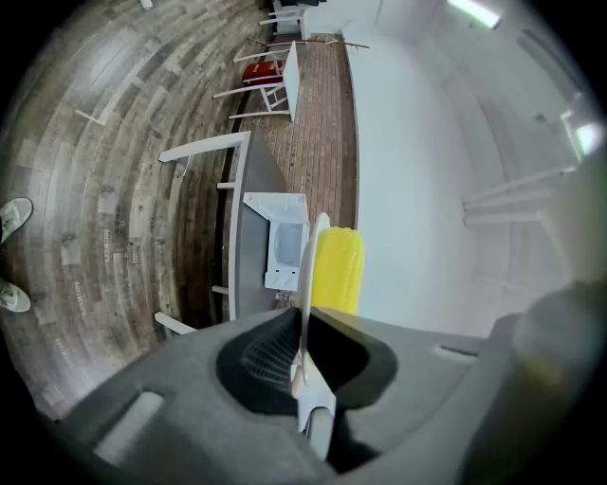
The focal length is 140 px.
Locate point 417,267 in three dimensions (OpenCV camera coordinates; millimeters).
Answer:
(1119, 259, 1172)

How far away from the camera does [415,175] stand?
1.13 m

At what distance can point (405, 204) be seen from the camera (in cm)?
115.7

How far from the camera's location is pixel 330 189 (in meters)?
1.33

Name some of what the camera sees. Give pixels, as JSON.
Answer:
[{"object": "corn", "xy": [340, 271]}, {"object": "plate", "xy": [305, 284]}]

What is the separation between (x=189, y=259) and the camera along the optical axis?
1038mm

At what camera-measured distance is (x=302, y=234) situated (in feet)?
2.85

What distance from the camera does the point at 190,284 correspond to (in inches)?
41.10

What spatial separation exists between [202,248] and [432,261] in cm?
228.2

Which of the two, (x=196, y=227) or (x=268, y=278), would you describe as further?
(x=196, y=227)

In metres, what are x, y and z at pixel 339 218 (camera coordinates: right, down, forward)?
(0.341, -0.220, 1.335)

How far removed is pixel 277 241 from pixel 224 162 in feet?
3.96

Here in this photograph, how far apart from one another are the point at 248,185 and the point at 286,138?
3.740 ft

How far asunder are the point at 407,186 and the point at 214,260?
209.9 centimetres

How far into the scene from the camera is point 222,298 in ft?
4.55

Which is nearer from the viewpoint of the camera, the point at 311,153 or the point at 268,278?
the point at 268,278

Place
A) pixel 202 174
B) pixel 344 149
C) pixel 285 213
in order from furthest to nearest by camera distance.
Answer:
pixel 344 149, pixel 202 174, pixel 285 213

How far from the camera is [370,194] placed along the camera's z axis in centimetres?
117.9
